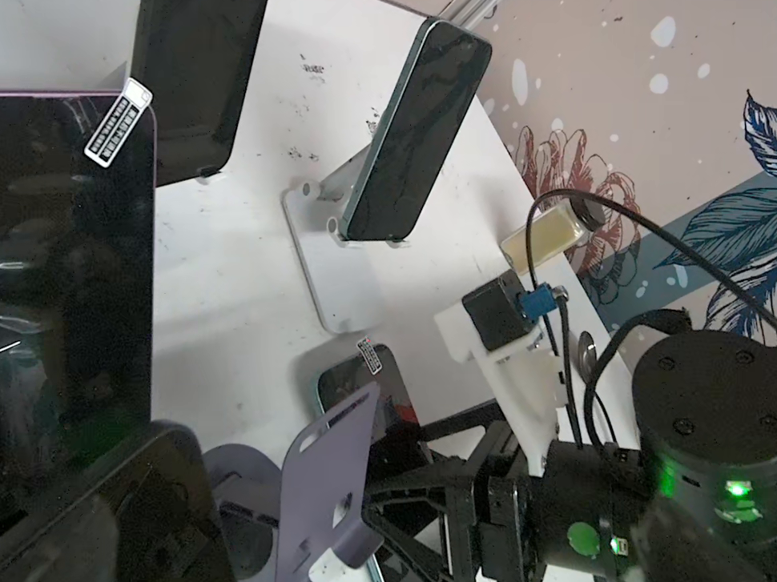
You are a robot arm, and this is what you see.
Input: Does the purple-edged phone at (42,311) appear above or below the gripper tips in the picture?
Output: Above.
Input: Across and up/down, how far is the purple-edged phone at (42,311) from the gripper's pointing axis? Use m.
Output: Left: 0.111 m; down: 0.021 m.
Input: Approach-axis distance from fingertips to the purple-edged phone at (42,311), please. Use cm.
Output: About 8.5 cm.
